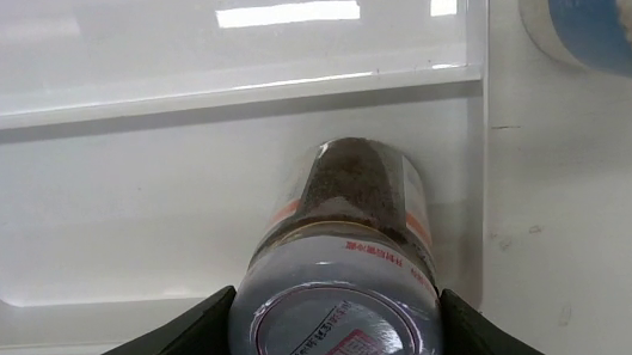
Are the gripper fingertips closer than 6.5cm to the bottle seen at (336,324)? Answer: Yes
